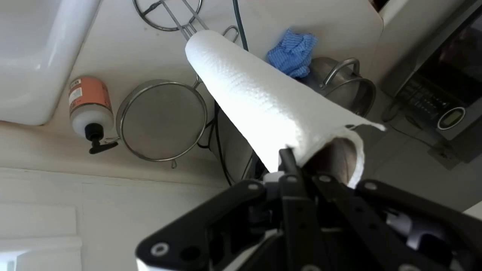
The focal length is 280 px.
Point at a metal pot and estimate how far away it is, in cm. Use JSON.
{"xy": [335, 81], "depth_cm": 67.4}
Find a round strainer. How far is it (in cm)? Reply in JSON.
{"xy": [161, 119], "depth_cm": 65.1}
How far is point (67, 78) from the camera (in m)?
0.510
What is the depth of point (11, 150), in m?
0.495
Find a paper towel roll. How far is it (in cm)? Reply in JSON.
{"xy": [281, 115], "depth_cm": 16.9}
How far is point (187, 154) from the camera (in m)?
0.761
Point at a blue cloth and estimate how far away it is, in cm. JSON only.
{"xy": [288, 57], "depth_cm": 66.5}
